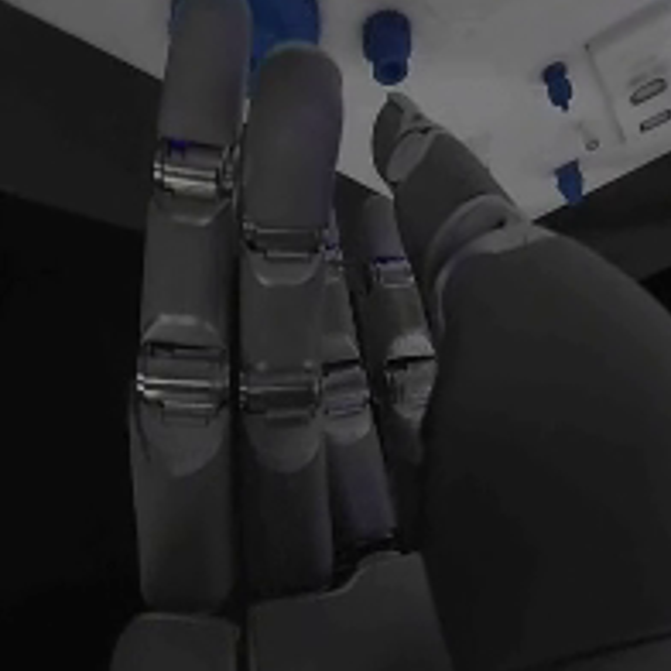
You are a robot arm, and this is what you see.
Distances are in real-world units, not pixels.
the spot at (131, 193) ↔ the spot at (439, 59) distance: 0.202m
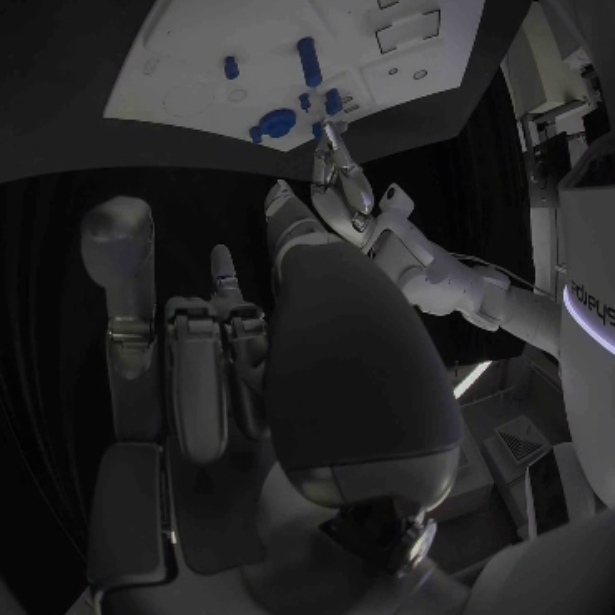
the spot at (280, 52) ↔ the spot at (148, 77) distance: 0.135m
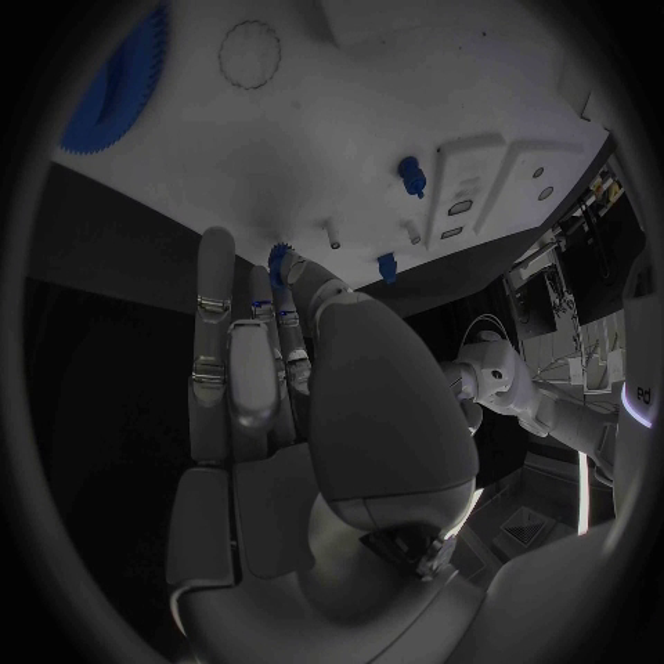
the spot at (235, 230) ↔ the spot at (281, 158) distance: 0.054m
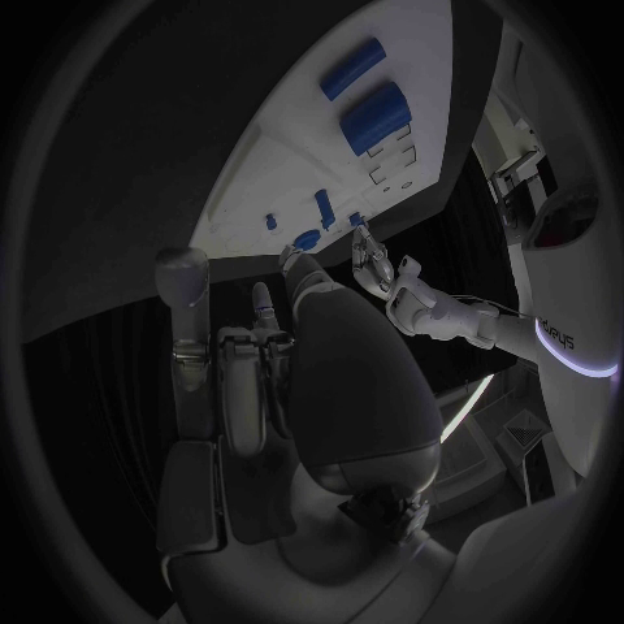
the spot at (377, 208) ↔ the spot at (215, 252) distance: 0.350m
